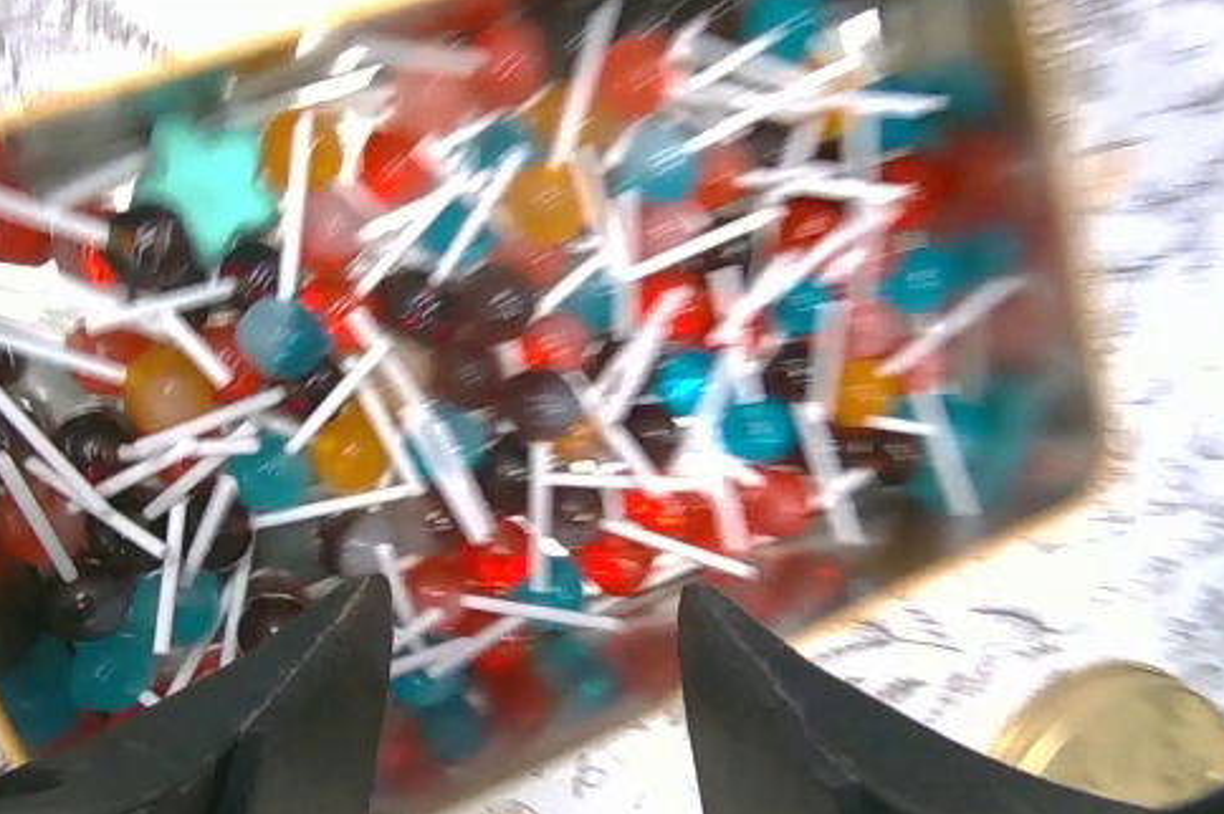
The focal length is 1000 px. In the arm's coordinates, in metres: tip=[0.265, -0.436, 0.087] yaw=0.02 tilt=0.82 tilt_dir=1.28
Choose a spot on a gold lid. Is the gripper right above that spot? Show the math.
Gold lid: at (1113, 729)
Going straight down, the gripper lands at: (471, 559)
Offset right in the image ≈ 0.166 m
Offset up in the image ≈ -0.053 m
Image right, in the arm's axes = (cos(yaw), sin(yaw)) = (cos(0.02), sin(0.02)) = (1.000, 0.020)
Image up, in the arm's axes = (-sin(yaw), cos(yaw)) = (-0.020, 1.000)
Move = offset right × image right + offset up × image up = 0.166 × (1.000, 0.020) + (-0.053) × (-0.020, 1.000) = (0.167, -0.050) m
New position = tip + move = (0.265, -0.436) + (0.167, -0.050) = (0.432, -0.486) m
Length of the move = √(0.167² + (-0.050)²) = 0.174 m
Lined up (within 0.02 m)? 0.174 ≥ 0.02, so no
